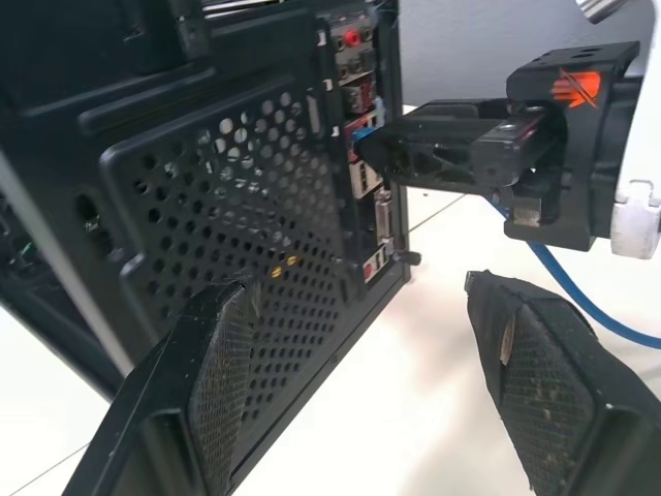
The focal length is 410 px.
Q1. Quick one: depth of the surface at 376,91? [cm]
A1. 21.0 centimeters

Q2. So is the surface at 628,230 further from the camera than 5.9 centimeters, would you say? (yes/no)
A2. Yes

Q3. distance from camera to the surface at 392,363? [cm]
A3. 24.3 centimeters

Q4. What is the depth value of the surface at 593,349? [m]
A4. 0.064 meters

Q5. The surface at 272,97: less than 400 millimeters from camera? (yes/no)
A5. Yes

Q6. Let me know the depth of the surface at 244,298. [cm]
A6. 9.8 centimeters

